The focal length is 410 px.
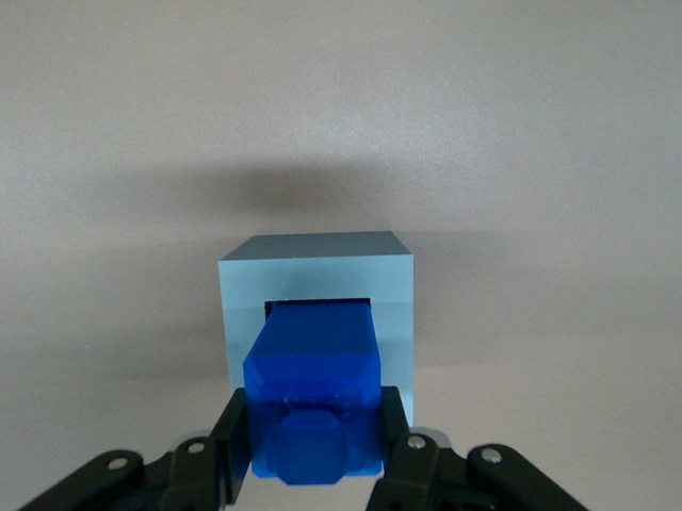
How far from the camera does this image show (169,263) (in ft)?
0.870

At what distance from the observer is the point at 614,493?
301 millimetres

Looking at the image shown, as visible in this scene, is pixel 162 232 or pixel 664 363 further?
pixel 664 363

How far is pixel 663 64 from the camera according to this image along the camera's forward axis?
0.249 metres

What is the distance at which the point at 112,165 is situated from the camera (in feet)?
0.832

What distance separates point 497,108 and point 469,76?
2.6cm

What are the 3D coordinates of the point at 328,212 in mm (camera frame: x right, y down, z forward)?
(-11, -28, 261)

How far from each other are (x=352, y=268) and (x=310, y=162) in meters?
0.095

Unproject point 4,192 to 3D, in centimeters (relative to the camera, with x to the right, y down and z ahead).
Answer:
(-21.4, -4.0, 25.5)

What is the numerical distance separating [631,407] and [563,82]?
22.9 centimetres

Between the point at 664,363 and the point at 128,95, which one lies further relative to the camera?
the point at 664,363

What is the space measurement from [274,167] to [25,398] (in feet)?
0.773

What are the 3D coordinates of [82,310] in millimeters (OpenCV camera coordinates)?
(-174, 36, 270)

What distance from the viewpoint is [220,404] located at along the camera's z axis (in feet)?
0.930

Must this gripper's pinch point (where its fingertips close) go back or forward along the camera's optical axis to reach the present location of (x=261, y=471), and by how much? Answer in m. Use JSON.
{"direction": "back", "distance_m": 0.021}

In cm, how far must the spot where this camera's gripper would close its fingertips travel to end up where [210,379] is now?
15.3

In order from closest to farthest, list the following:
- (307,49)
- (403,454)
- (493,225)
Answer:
(403,454) < (307,49) < (493,225)

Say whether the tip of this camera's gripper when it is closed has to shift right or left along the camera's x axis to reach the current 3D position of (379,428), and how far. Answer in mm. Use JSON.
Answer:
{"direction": "right", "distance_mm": 21}

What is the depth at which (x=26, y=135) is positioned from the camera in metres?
0.250

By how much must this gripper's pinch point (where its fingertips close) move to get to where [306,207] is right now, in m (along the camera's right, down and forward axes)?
(-0.015, -0.084, 0.105)

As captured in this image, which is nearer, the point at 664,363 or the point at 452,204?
the point at 452,204

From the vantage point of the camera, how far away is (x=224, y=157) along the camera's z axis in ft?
0.834

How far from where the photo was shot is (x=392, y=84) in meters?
0.248

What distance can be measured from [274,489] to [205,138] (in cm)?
24.9

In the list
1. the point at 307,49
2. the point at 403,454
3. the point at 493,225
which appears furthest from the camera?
the point at 493,225

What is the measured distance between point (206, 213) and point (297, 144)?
73mm

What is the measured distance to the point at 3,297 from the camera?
26.7 centimetres
